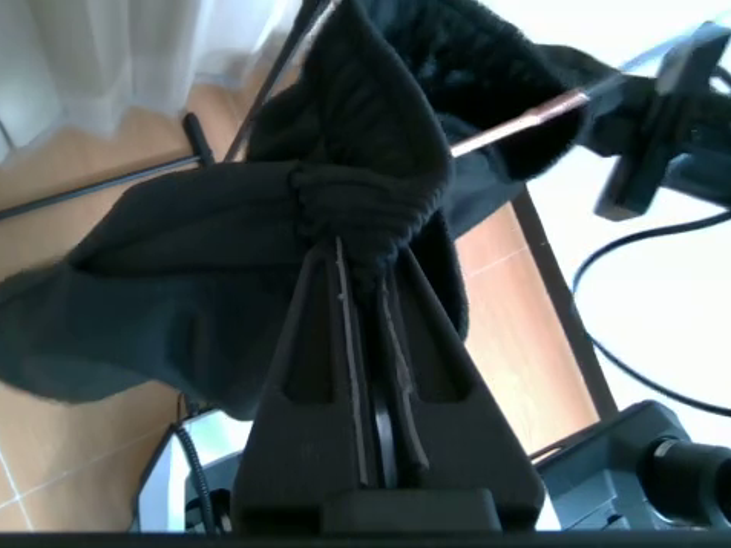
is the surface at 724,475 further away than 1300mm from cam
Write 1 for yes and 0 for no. 0
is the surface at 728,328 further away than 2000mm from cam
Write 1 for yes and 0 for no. 0
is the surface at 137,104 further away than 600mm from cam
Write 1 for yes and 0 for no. 1
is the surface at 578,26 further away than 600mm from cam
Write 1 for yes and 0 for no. 1
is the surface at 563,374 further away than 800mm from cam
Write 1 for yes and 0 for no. 1
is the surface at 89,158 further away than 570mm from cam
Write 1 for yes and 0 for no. 1
